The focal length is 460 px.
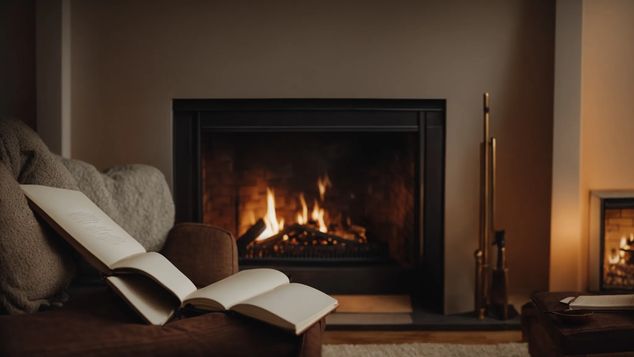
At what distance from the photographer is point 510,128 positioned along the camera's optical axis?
218 centimetres

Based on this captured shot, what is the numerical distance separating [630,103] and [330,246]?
160 centimetres

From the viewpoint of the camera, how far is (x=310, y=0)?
213cm

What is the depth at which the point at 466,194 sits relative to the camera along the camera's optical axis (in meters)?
2.18

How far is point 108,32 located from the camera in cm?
214

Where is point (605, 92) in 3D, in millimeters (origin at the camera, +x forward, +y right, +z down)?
(2172, 1374, -410)

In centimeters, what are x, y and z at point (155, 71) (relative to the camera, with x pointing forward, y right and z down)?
(215, -76, -50)

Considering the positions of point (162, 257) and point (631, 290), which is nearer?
point (162, 257)

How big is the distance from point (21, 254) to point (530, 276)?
2120mm

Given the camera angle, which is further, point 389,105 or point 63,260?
point 389,105

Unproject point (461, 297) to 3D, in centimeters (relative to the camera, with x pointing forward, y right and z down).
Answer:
(219, 69, 57)

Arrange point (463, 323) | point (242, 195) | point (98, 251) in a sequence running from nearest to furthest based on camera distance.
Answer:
point (98, 251)
point (463, 323)
point (242, 195)

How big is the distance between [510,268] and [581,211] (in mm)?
423

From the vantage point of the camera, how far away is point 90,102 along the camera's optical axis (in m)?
2.17

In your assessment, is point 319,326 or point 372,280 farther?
point 372,280

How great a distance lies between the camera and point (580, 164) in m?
2.14

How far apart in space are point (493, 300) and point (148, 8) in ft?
6.87

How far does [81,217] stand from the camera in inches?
48.6

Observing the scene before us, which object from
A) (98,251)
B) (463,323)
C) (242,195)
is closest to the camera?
(98,251)

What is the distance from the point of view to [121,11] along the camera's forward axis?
213 centimetres

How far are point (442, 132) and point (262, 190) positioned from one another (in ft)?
3.23

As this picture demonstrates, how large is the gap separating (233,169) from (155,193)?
649 mm

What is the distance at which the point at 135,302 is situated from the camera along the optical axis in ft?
3.53
